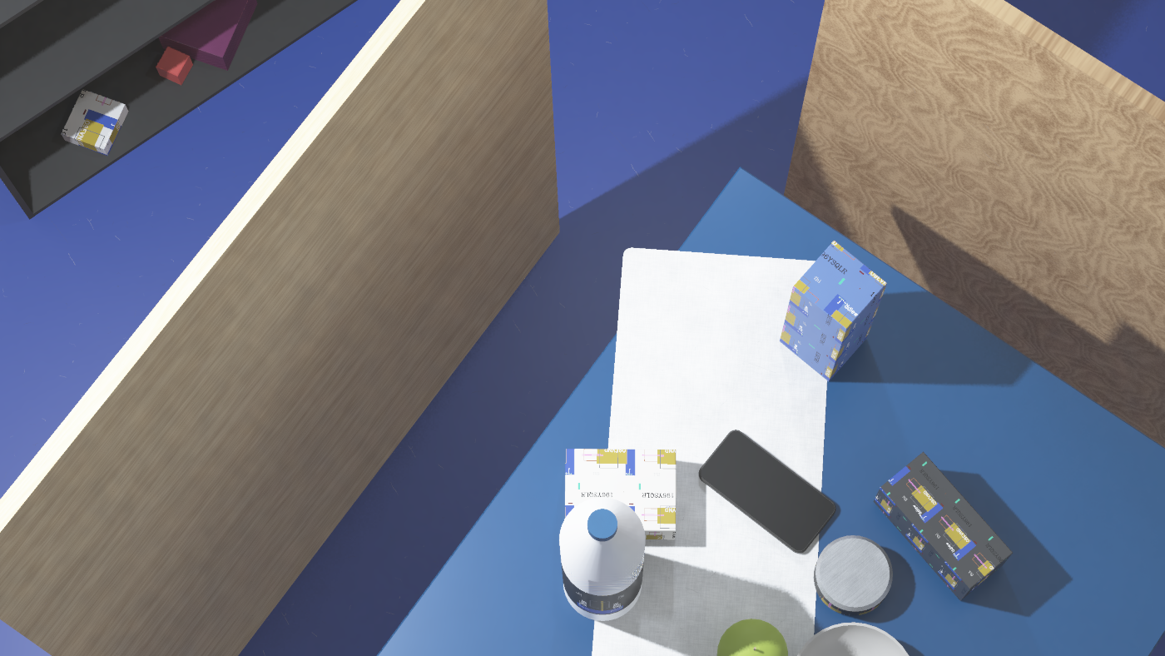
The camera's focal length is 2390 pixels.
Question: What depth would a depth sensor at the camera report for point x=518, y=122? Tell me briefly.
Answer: The camera is separated from point x=518, y=122 by 2.99 meters.

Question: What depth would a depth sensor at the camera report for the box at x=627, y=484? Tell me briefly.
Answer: The camera is separated from the box at x=627, y=484 by 2.65 meters.

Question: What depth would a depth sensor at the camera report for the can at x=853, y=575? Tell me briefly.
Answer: The camera is separated from the can at x=853, y=575 by 2.63 meters.

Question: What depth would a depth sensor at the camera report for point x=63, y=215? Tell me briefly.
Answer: The camera is separated from point x=63, y=215 by 3.59 meters.

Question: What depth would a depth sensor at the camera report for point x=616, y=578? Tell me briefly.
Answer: The camera is separated from point x=616, y=578 by 2.43 meters.

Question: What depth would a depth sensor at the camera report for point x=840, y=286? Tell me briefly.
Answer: The camera is separated from point x=840, y=286 by 2.54 meters.

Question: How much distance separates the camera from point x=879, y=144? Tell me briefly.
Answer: Point x=879, y=144 appears at a camera distance of 2.96 meters.

